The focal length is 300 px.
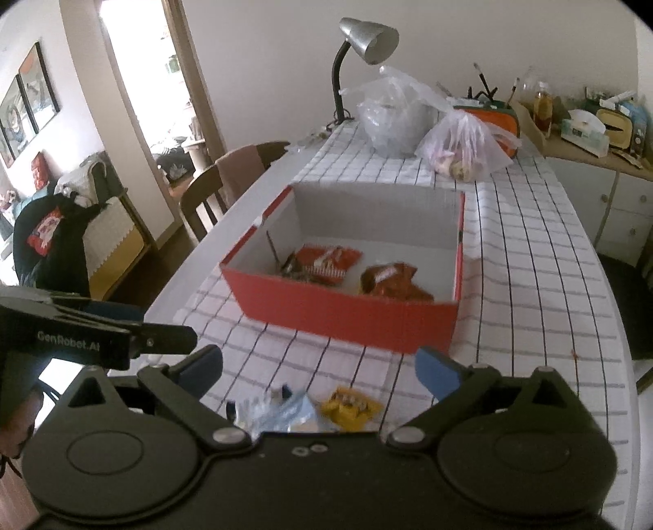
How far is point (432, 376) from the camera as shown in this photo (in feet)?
0.356

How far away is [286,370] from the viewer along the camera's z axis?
357 mm

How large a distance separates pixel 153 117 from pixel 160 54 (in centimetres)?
69.0

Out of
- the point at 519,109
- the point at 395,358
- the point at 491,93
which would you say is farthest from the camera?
the point at 519,109

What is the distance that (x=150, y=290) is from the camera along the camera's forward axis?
5.785 ft

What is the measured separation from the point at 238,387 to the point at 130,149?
2.127 metres

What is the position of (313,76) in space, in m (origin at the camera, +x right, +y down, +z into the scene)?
(-0.031, -0.760, 0.963)

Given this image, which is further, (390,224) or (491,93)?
(491,93)

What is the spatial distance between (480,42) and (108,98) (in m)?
2.153

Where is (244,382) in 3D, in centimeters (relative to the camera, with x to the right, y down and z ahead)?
(-9.5, 12.9, 35.4)

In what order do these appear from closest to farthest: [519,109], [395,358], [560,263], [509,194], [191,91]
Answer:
[395,358], [560,263], [509,194], [519,109], [191,91]

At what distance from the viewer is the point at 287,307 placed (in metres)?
0.354

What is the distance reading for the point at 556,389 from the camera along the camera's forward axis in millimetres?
65

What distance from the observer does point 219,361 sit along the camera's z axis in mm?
119

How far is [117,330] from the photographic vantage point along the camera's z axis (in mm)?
130

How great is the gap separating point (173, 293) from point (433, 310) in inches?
17.51

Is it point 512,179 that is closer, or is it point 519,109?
point 512,179

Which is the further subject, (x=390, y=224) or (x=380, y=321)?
(x=390, y=224)

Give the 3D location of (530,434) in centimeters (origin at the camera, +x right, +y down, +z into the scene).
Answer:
(4.6, 3.5, 4.8)

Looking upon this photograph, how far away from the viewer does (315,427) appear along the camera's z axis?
0.845ft

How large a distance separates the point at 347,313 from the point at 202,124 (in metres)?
2.861

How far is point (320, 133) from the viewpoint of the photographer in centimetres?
95.7

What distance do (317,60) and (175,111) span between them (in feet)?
8.570
